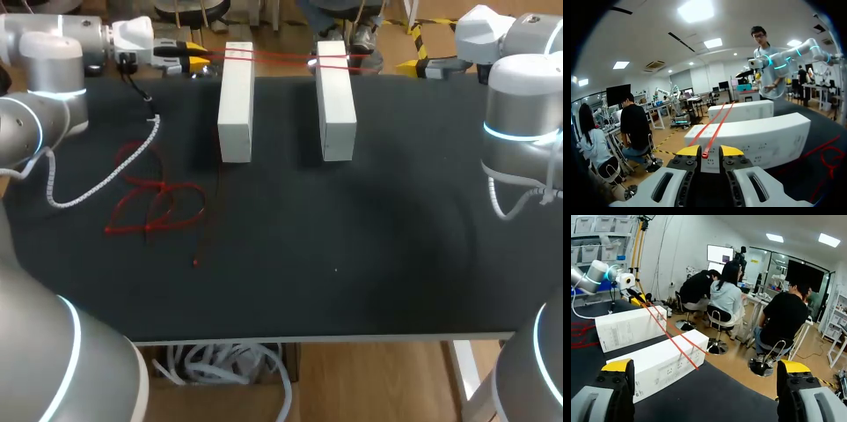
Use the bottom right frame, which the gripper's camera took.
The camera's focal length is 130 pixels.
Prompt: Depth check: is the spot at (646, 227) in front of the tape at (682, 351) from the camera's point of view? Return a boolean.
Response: false

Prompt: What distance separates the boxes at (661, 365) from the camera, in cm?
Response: 25.2 cm

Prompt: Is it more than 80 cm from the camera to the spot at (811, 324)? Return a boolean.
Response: true

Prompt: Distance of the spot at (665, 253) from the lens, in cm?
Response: 237.6 cm

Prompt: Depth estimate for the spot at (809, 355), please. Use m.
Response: 1.890 m

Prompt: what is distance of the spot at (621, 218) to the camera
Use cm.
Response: 104.8 cm

